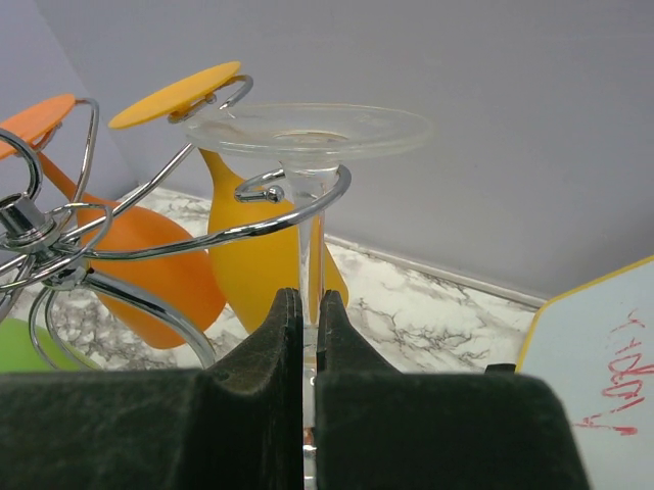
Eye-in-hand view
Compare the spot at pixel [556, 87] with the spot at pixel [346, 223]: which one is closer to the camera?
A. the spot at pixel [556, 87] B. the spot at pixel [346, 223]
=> A
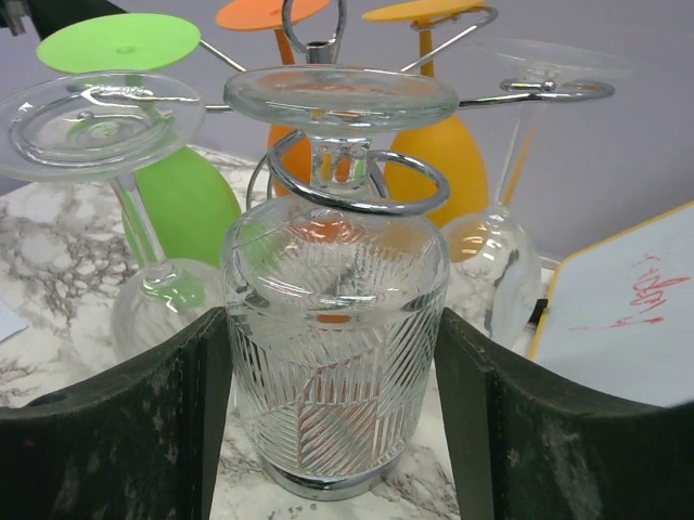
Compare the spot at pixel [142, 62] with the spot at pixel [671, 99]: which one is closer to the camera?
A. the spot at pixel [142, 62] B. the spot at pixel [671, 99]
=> A
